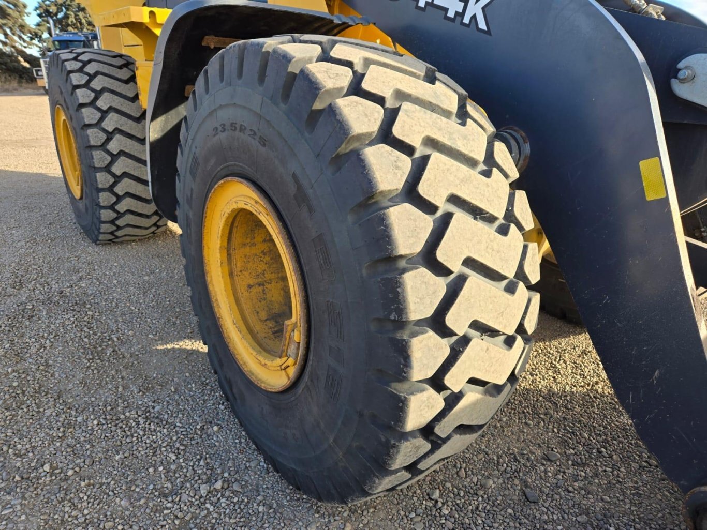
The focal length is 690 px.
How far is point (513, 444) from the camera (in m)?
3.227
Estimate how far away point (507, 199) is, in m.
2.310
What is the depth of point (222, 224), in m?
3.046
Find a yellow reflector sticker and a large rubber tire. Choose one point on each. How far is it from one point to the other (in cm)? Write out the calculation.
Yellow reflector sticker: at (652, 179), depth ≈ 230.1 cm
Large rubber tire: at (368, 255), depth ≈ 216.8 cm
Gap in the image plane ≈ 98.7 cm
Depth gap = 230.1 - 216.8 = 13.3 cm
Straight-line distance = √(gap in the image plane² + depth gap²) = √(98.7² + 13.3²) = 99.6 cm
